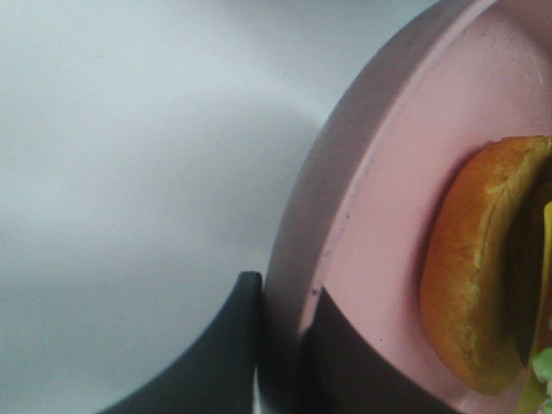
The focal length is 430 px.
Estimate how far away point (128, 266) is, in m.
0.23
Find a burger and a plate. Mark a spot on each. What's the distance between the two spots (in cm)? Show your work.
Burger: at (479, 285), depth ≈ 14.9 cm
Plate: at (388, 216), depth ≈ 14.6 cm
Gap across the image ≈ 3.9 cm
Depth gap = 14.9 − 14.6 = 0.3 cm
Total distance = √(gap across the image² + depth gap²) = √(3.9² + 0.3²) = 3.9 cm
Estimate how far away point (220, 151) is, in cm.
25.1
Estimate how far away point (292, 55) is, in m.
0.28
